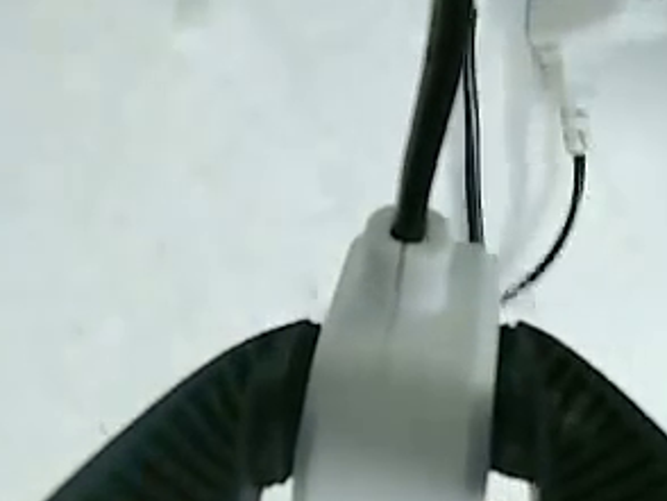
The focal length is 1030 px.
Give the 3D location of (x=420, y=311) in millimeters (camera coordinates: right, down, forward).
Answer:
(11, 8, 127)

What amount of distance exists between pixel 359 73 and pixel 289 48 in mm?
27

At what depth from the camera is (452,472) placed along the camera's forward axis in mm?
121

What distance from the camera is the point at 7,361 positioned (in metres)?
0.31

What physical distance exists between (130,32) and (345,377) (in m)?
0.22

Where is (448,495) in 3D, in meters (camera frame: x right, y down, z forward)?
(0.013, 0.029, 0.122)

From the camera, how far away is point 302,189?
0.35 metres

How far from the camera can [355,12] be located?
0.35 meters

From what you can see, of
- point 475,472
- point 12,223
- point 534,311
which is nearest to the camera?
point 475,472

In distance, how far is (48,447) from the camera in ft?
1.05

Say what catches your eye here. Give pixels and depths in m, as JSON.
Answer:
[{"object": "white two-prong plug", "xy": [393, 493], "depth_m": 0.123}]

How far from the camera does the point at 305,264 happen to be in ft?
1.16

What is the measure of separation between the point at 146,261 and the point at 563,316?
17.2cm

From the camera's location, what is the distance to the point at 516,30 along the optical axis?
0.38 metres

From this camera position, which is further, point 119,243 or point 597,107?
point 597,107

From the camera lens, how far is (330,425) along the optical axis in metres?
0.12

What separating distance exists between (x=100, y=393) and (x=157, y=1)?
0.12 meters
